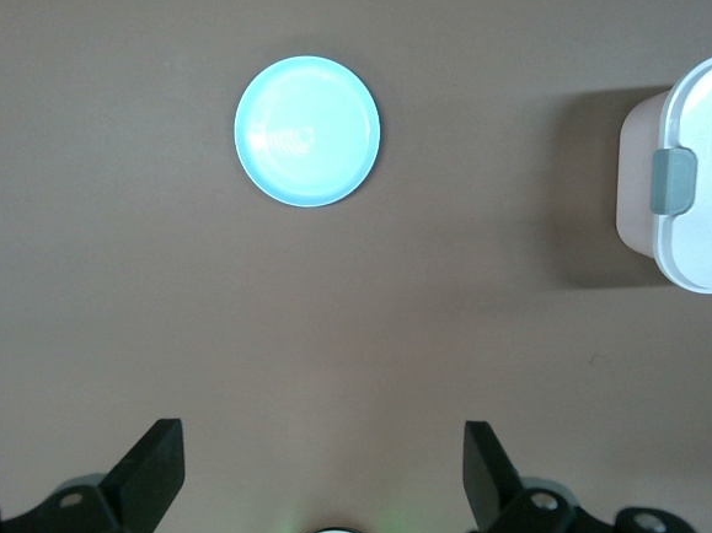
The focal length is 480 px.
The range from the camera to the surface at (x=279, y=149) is 24.3 in.
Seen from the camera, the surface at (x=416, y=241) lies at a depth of 25.4 in.
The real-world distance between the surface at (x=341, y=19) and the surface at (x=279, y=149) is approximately 7.0 in.
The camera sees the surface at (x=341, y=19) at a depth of 23.3 in.
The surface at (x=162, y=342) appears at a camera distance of 26.9 in.
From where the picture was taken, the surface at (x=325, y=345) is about 26.7 in away.
